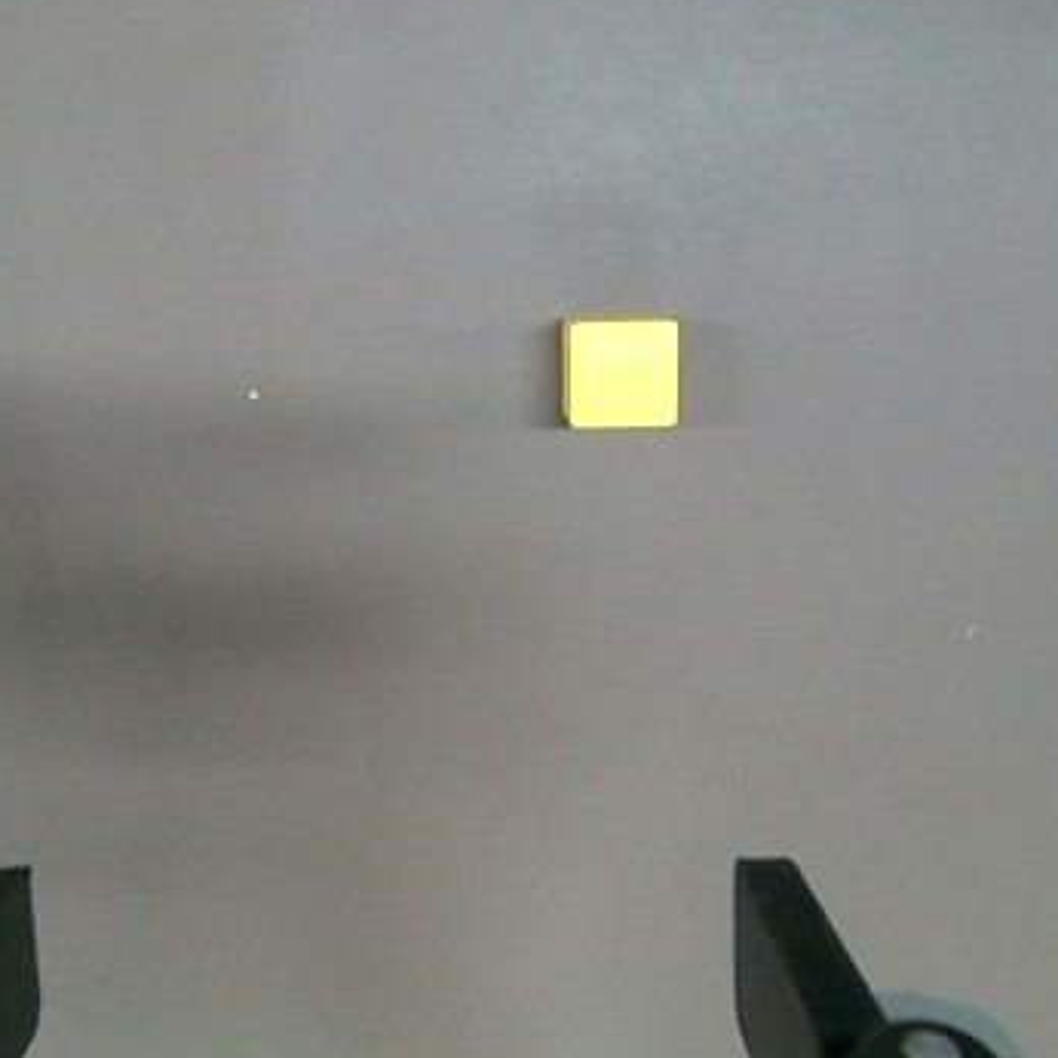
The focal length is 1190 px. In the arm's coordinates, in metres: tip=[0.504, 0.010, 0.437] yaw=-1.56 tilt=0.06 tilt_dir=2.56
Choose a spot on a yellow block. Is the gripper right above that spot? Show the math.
Yellow block: pixel (624, 357)
Going straight down, the gripper lands at: (462, 428)
Gap right in the picture ≈ 0.075 m
Gap up in the picture ≈ 0.038 m
Picture right, in the arm's axes = (cos(yaw), sin(yaw)) = (cos(-1.56), sin(-1.56)) = (0.011, -1.000)
Picture up, in the arm's axes = (-sin(yaw), cos(yaw)) = (1.000, 0.011)
Move = gap right · picture right + gap up · picture up = 0.075 · (0.011, -1.000) + 0.038 · (1.000, 0.011) = (0.039, -0.075) m
Goal = tip + move = (0.504, 0.010) + (0.039, -0.075) = (0.543, -0.065) m
Distance to move = √(0.039² + (-0.075)²) = 0.085 m
Lined up (within 0.02 m)? 0.085 ≥ 0.02, so no
